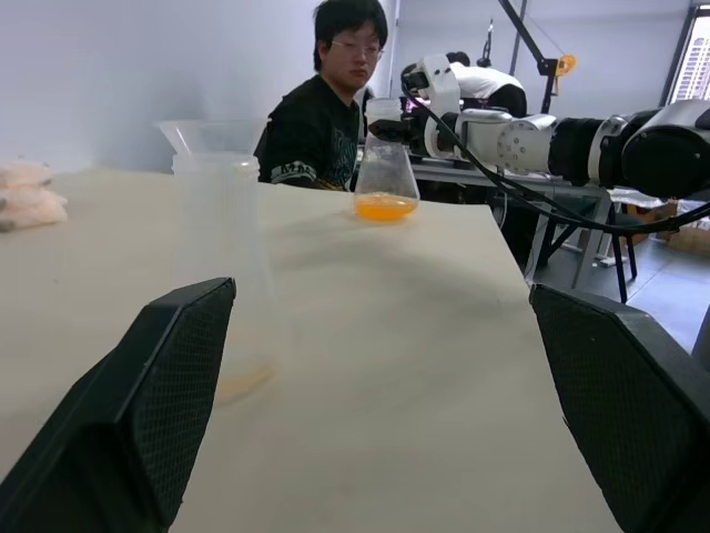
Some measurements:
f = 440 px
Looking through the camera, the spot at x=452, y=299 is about 38.9 cm away.
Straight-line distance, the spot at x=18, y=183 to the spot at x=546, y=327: 59.3 cm.
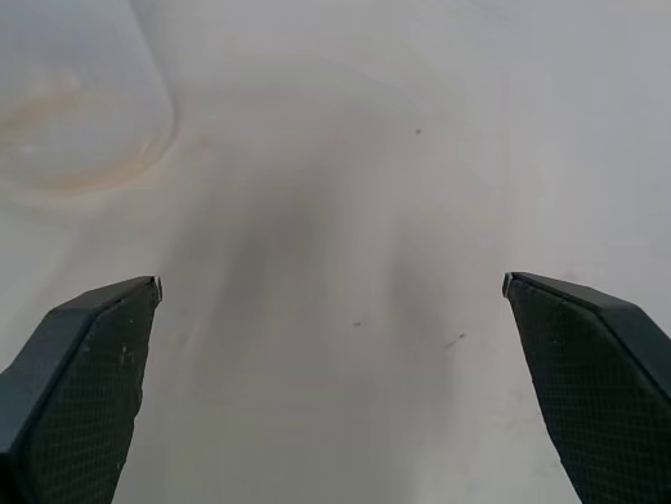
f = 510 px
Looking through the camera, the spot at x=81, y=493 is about 6.4 cm away.
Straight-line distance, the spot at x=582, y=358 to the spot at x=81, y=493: 7.4 cm.
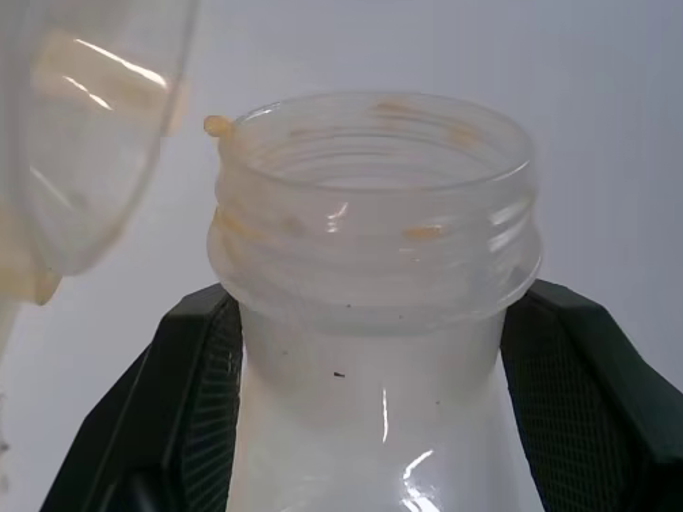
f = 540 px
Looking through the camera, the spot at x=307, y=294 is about 7.8 cm away.
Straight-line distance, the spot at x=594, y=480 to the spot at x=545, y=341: 2.0 cm.
